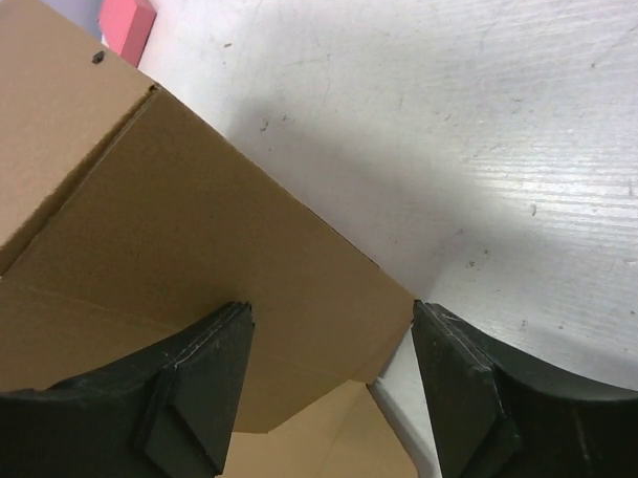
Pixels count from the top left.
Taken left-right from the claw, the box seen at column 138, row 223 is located 47 mm to the left.
